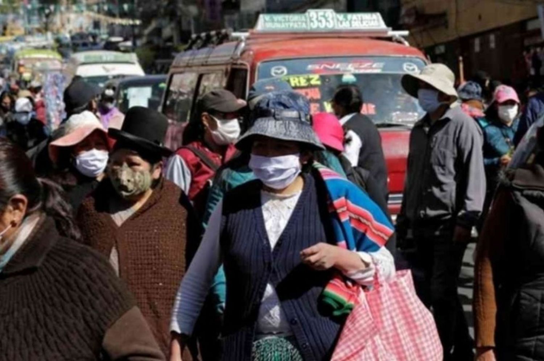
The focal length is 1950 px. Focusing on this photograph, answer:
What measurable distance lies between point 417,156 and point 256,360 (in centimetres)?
580

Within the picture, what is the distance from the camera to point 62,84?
4336cm

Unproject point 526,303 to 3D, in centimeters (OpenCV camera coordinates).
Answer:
(88, 43, 675)

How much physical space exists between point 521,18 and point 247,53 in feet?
68.5

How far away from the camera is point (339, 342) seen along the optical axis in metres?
6.57

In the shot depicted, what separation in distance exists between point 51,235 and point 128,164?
2.93m

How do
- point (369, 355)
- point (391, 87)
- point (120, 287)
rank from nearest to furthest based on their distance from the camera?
point (120, 287) < point (369, 355) < point (391, 87)

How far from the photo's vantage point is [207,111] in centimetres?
1081

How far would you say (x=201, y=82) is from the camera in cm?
2102

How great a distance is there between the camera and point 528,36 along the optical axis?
3817cm

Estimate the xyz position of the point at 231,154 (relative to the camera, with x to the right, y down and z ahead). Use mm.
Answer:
(-214, -139, 10444)

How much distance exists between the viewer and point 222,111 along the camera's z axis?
10748 mm

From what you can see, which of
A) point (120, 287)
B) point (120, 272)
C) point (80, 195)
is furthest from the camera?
point (80, 195)

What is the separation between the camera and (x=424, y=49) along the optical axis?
50354mm

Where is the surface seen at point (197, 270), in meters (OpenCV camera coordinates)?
(-0.27, 0.33, 7.11)

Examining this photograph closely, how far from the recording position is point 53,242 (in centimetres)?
526

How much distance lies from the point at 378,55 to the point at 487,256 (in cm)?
1186

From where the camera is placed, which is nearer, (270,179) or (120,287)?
(120,287)

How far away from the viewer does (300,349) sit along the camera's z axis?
6.59m

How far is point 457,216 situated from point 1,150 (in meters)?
6.75

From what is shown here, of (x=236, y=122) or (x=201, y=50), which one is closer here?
(x=236, y=122)

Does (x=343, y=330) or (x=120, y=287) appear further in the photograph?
(x=343, y=330)

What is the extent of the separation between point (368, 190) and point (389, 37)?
9.98 m
